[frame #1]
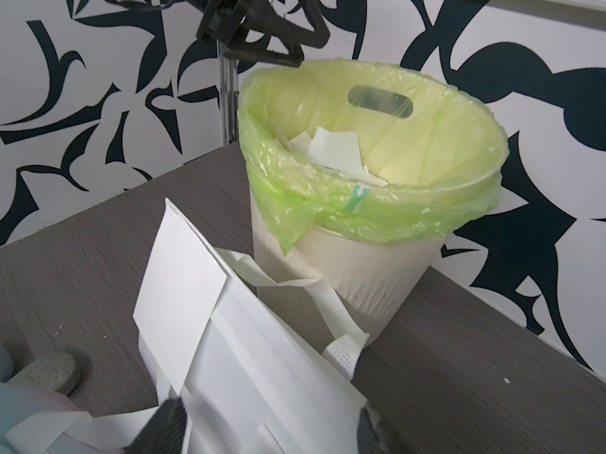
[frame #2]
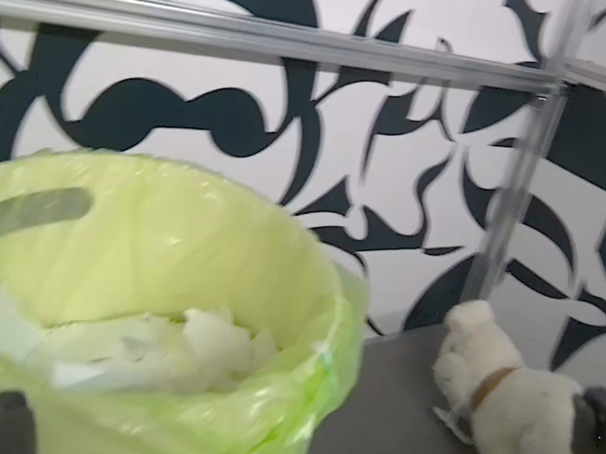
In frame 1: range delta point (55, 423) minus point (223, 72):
-52.9 cm
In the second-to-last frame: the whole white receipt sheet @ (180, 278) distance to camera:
24.8 cm
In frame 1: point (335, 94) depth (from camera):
44.3 cm
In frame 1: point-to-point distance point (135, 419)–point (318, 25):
34.2 cm
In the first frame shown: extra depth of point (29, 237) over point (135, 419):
29.6 cm
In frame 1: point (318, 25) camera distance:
27.7 cm
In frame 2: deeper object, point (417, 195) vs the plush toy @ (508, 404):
point (417, 195)
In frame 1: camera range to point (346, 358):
21.5 cm
